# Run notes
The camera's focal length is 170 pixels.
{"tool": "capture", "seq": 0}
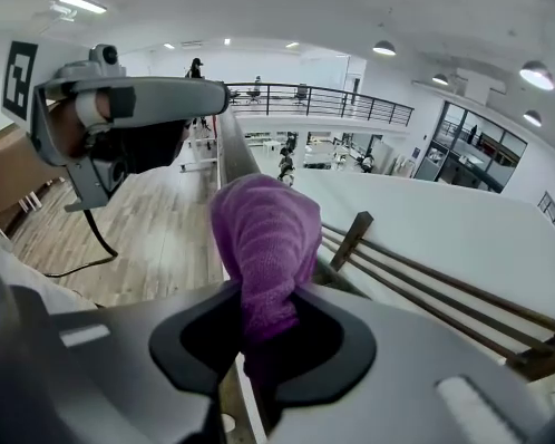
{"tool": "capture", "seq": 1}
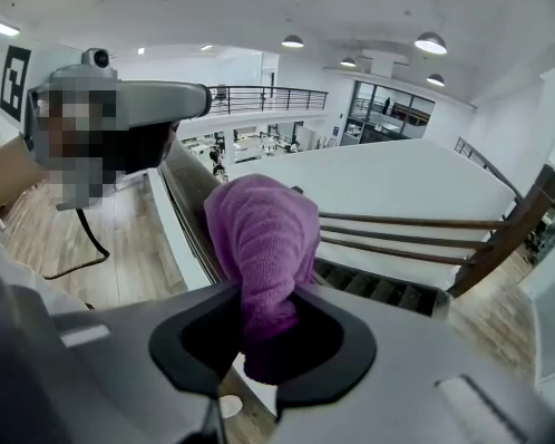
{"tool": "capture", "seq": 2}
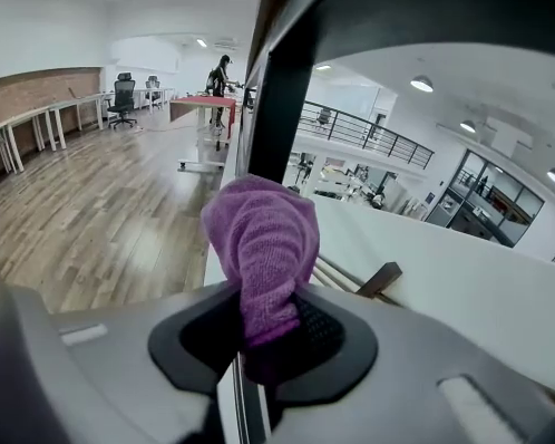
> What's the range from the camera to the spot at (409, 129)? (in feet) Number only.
14.2
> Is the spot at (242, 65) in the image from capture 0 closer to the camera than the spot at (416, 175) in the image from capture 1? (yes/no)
No.
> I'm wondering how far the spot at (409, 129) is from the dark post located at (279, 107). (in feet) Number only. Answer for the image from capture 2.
22.3
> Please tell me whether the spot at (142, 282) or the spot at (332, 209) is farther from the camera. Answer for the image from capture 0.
spot at (332, 209)
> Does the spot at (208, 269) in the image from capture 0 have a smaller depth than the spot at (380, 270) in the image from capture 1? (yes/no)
Yes.
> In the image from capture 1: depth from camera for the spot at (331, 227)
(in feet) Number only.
6.4
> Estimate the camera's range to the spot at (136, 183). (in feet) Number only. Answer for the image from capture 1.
5.9
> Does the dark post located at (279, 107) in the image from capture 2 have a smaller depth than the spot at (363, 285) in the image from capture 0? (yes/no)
Yes.
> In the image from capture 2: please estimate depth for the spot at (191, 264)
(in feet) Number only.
3.0
